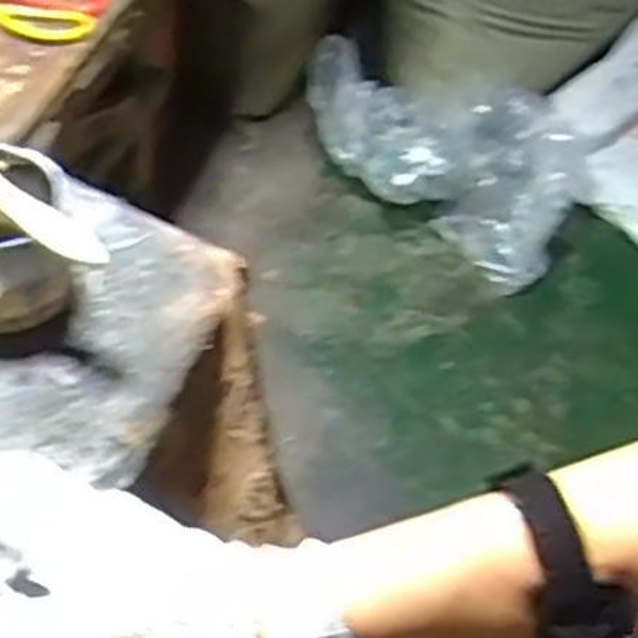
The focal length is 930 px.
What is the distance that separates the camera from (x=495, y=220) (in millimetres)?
1440

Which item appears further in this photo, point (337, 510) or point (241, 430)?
point (337, 510)

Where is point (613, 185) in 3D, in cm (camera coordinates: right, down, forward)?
(47.3, -21.5, 155.1)

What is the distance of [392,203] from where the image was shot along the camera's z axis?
143.2cm

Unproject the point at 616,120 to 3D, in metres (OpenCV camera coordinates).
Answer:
(0.498, -0.335, 1.618)

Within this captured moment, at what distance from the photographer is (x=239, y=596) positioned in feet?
1.203

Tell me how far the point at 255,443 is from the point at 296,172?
88.6cm

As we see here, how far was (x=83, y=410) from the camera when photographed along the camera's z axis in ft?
1.831

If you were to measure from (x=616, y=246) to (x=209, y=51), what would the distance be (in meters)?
0.723

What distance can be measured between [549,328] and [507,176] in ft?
0.823

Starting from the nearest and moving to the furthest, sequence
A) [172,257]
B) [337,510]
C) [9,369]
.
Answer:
[9,369] → [172,257] → [337,510]

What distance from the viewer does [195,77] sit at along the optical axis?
1538 mm

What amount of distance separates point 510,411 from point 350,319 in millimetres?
253

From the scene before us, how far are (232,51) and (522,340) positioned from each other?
675 millimetres

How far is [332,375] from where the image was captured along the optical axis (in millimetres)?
1279

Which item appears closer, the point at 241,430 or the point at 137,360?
the point at 137,360

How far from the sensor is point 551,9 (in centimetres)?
156.4

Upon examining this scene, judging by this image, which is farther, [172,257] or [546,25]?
[546,25]

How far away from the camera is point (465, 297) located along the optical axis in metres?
1.372

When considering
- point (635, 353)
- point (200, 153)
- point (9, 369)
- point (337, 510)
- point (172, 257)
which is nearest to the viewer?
point (9, 369)

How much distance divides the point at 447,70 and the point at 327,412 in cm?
73.8

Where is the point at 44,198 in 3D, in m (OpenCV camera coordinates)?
(-0.167, -0.073, 0.554)

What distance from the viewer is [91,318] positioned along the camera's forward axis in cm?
61.4
